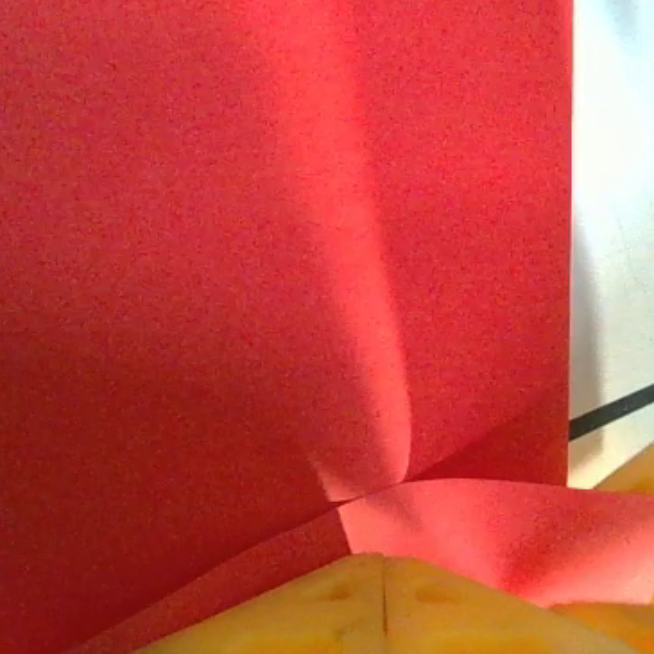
(1) Compared with the jaws, is the red paper at 153,224 on the left or the right? Answer in a sentence.
Solution: To line up with the red paper at 153,224, the gripper must shift left.
(2) Based on the wrist camera, what up or down move of the end effector aligns it with the red paper at 153,224? Roughly is fine. Answer in a sentence.
Solution: According to the wrist camera, the red paper at 153,224 sits relative to the claw's center line at 5 centimetres up.
(3) How far from the camera would you say the red paper at 153,224 is? Roughly is fine. Answer in a sentence.
Solution: Relative to the camera, the red paper at 153,224 sits at a depth of 7 centimetres.
